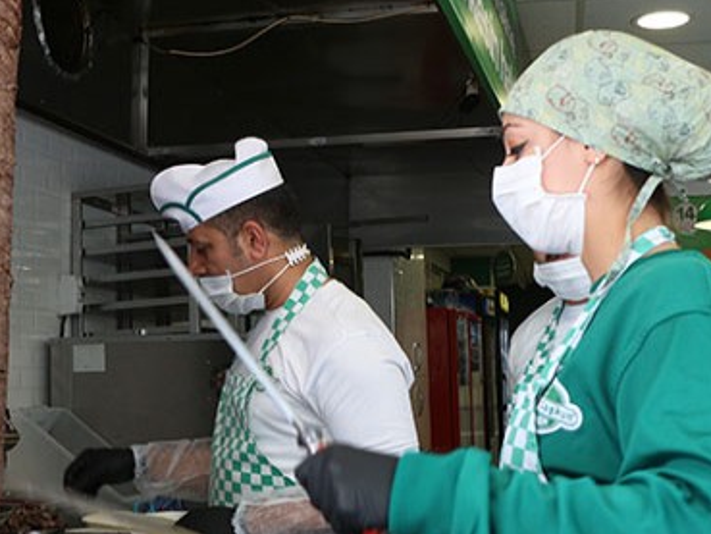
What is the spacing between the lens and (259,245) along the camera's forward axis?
2567mm

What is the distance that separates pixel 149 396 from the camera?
454cm

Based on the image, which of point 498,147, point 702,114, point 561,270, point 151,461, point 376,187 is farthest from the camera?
point 376,187

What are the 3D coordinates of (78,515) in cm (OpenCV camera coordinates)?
(-68, 61, 259)

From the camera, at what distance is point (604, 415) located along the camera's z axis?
1.31 m

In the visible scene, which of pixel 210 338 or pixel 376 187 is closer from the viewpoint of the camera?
pixel 210 338

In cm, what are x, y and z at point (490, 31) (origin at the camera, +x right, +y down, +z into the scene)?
(48, -84, 376)

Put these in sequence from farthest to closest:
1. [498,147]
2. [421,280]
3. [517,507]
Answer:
[421,280], [498,147], [517,507]

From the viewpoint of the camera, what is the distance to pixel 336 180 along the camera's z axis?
6795mm

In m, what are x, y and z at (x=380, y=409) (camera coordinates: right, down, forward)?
(0.05, 0.29, 2.15)

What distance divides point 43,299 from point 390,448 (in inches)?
105

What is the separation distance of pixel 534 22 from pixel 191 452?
4370 mm

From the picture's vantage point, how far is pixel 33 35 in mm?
3234

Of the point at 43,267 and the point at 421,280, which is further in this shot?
the point at 421,280

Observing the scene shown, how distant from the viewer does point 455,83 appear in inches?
173

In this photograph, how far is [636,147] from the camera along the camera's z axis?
4.56 feet

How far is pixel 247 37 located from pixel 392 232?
377cm

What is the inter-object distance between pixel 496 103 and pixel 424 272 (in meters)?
5.75

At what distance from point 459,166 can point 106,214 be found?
2.67 metres

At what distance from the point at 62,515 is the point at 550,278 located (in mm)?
1276

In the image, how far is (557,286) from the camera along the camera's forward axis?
7.00 ft

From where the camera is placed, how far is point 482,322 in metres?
14.1

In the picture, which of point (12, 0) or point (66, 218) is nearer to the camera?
point (12, 0)
